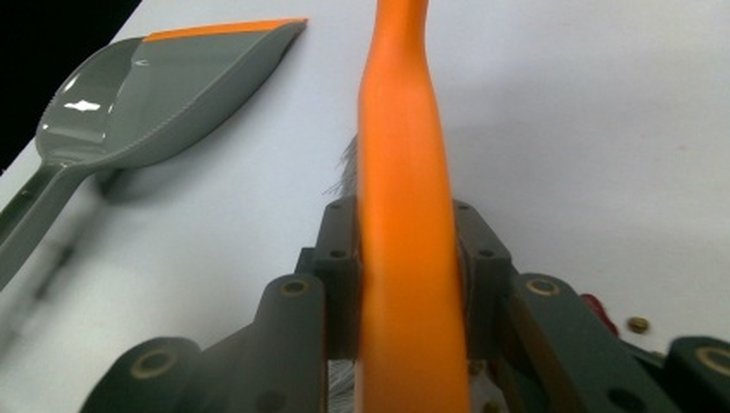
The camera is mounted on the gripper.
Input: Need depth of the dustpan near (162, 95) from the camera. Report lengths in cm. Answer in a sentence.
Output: The camera is 27.4cm from the dustpan near (162, 95).
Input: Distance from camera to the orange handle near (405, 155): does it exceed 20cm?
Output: nope
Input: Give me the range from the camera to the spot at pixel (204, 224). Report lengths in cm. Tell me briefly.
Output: Maybe 19.7cm.
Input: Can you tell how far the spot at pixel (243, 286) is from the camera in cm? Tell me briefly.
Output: About 16.8cm.
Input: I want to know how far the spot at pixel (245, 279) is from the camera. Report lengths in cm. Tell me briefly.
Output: Depth: 16.9cm.
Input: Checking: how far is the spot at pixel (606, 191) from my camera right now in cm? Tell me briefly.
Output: Estimated at 12.7cm.
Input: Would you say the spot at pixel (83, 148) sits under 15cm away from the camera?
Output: nope
